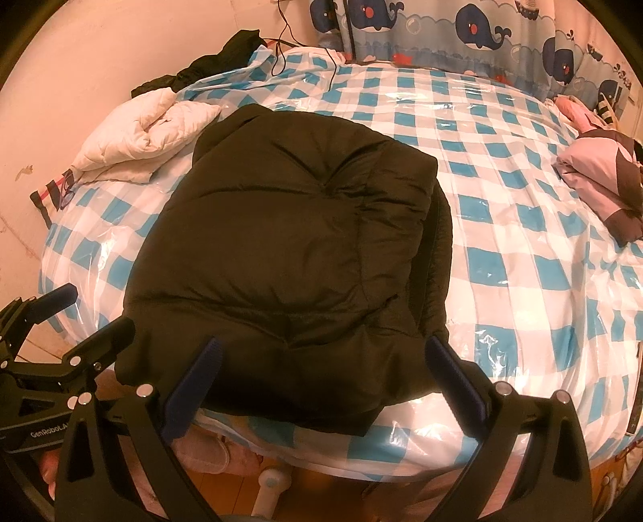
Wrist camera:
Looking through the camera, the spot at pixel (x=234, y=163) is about 22 cm away.
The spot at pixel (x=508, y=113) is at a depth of 49 cm.
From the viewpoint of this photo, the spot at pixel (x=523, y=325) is 22 cm away.
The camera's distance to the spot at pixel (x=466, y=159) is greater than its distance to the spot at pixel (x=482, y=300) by 18 cm.
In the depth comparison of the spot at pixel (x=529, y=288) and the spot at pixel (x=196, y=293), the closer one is the spot at pixel (x=196, y=293).
